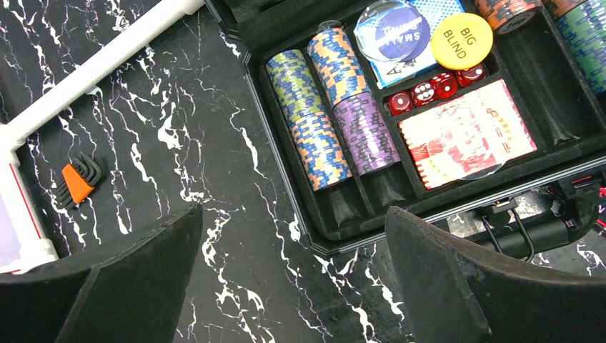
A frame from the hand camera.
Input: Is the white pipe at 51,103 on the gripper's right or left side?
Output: Left, judging by the image.
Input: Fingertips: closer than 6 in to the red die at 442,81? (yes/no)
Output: No
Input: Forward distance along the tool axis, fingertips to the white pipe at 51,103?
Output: Around 24.7 cm to go.
